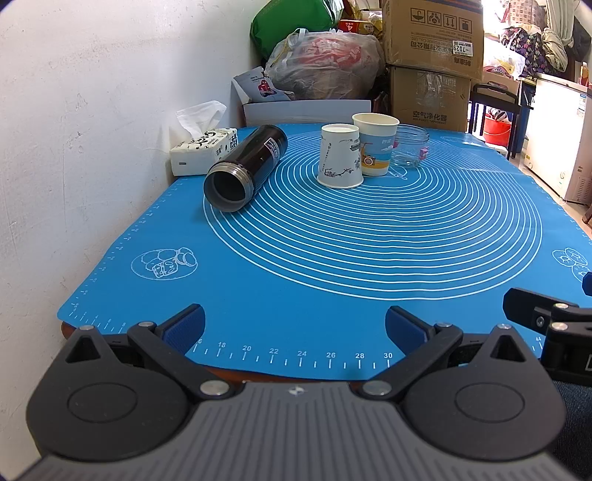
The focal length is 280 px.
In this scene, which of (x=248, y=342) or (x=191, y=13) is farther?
(x=191, y=13)

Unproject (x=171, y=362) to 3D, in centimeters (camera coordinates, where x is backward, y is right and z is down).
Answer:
(-6.8, -3.6, 3.5)

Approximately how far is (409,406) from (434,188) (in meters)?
0.377

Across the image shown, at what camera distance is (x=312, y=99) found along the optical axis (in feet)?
2.320

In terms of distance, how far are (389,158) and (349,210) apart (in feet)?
0.430

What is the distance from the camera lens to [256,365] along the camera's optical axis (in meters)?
0.172

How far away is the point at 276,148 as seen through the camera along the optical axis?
0.401 m

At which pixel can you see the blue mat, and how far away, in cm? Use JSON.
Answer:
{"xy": [333, 259], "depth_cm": 25.7}

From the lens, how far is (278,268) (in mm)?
251

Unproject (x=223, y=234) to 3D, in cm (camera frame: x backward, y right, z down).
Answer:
(-30.3, -8.2, -0.8)

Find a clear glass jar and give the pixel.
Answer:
(410, 145)

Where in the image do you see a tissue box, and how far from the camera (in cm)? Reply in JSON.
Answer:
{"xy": [204, 150], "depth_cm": 42.5}

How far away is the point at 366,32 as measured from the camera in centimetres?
88.9

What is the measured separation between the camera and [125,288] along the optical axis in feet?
0.777

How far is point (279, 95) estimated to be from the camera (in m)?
0.678

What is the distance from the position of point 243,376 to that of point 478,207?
13.65 inches

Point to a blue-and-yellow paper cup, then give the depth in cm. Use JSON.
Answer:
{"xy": [376, 143], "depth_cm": 36.4}

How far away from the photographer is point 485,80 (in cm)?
61.2

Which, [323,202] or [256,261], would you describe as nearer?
[256,261]

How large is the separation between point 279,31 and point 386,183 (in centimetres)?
71.5

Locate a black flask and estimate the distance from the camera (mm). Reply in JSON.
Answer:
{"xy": [246, 167], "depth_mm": 318}
